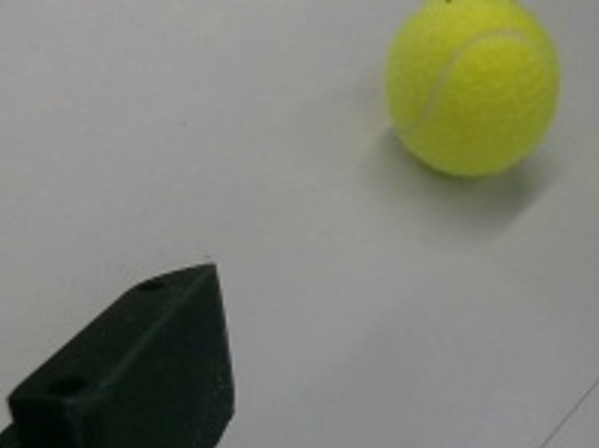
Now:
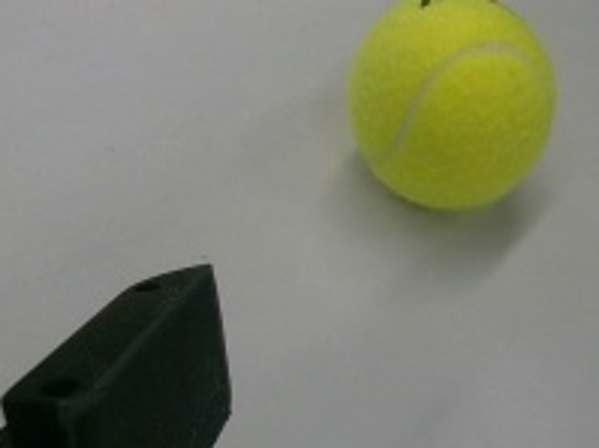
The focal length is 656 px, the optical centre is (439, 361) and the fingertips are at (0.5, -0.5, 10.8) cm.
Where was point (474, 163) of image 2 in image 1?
[488, 131]
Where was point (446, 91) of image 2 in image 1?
[466, 68]
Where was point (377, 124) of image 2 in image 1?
[409, 98]
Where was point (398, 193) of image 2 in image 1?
[425, 161]
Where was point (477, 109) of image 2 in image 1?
[492, 83]
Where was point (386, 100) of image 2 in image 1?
[417, 77]
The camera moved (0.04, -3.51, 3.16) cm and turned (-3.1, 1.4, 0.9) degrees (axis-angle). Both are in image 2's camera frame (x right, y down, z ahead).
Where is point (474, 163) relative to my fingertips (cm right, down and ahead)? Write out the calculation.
Match in image 1: (488, 131)
Lens distortion: small
Without the rotation = (488, 131) rotated by (3.1, -1.4, -0.9) degrees = (469, 90)
Shift in y = 90 - 163 = -73 px
Pixels from centre = 90 - 361 = -271 px
Depth = (focal length * move down - pixels from centre * move ahead) / shift = (656 * (-3.51) - (-271) * 3.16) / (-73) = (-2302.56 - (-856.36)) / (-73) = -1446.2 / (-73) = 19.8 cm
Right of the camera = (x - centre x) * depth / focal length = (474 - 439) * 19.8 / 656 = 1.1 cm
Down from the camera = (y - centre y) * depth / focal length = (163 - 361) * 19.8 / 656 = -6.0 cm
From the fingertips = (right, down, depth) - fingertips = (1.1, -6.0, 19.8) - (0.5, -0.5, 10.8) = (0.6, -5.5, 9.0) cm
Between the fingers? no
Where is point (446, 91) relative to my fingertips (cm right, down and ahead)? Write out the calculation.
Match in image 1: (466, 68)
Lens distortion: small
Without the rotation = (466, 68) rotated by (3.1, -1.4, -0.9) degrees = (445, 24)
Shift in y = 24 - 91 = -67 px
Pixels from centre = 24 - 361 = -337 px
Depth = (focal length * move down - pixels from centre * move ahead) / shift = (656 * (-3.51) - (-337) * 3.16) / (-67) = (-2302.56 - (-1064.92)) / (-67) = -1237.64 / (-67) = 18.5 cm
Right of the camera = (x - centre x) * depth / focal length = (446 - 439) * 18.5 / 656 = 0.2 cm
Down from the camera = (y - centre y) * depth / focal length = (91 - 361) * 18.5 / 656 = -7.6 cm
From the fingertips = (right, down, depth) - fingertips = (0.2, -7.6, 18.5) - (0.5, -0.5, 10.8) = (-0.3, -7.1, 7.7) cm
Between the fingers? no
